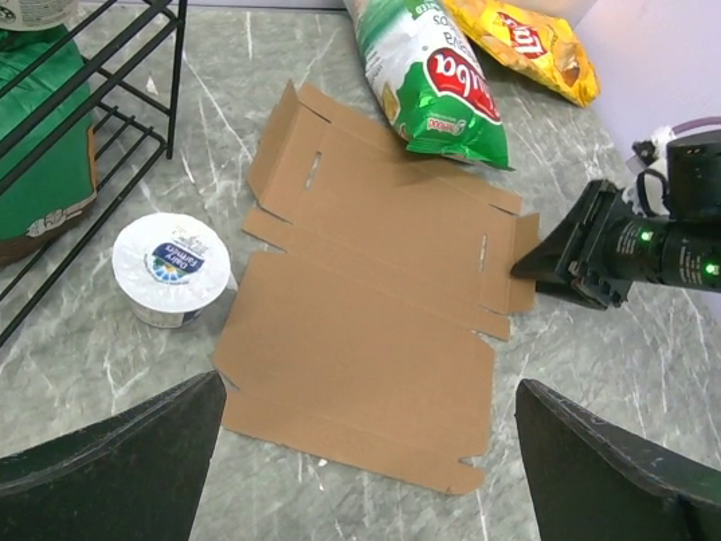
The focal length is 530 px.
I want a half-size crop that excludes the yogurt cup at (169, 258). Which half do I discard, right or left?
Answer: Left.
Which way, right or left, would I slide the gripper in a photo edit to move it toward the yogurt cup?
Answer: Left.
